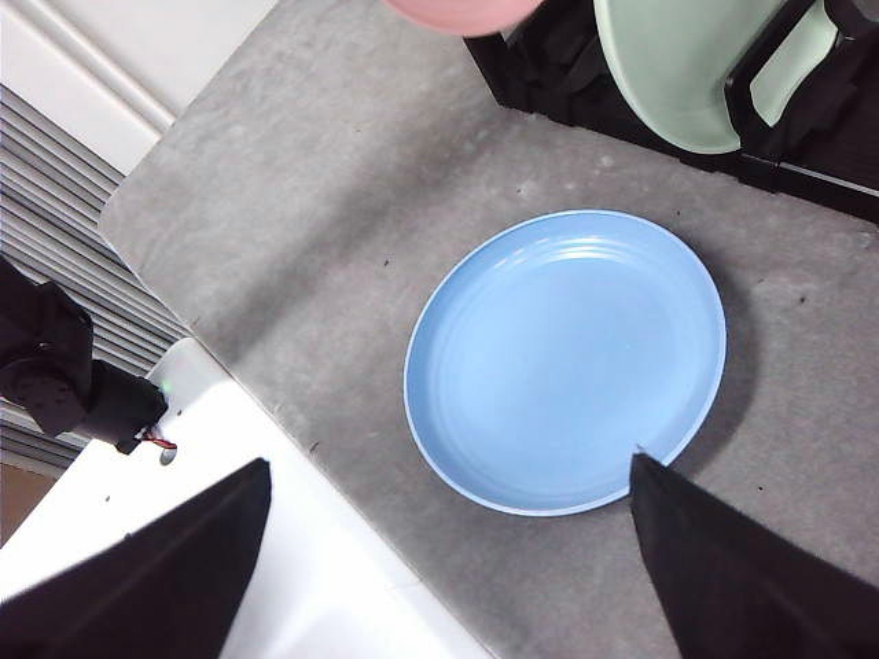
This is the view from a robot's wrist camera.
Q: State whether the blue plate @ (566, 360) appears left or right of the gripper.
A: right
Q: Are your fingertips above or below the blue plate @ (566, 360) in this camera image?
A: below
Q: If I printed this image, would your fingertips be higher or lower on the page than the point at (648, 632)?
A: higher
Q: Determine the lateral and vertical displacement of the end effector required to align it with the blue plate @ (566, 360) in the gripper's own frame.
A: right 7.1 cm / down 8.5 cm
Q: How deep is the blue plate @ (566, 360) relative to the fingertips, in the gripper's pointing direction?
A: approx. 24.5 cm
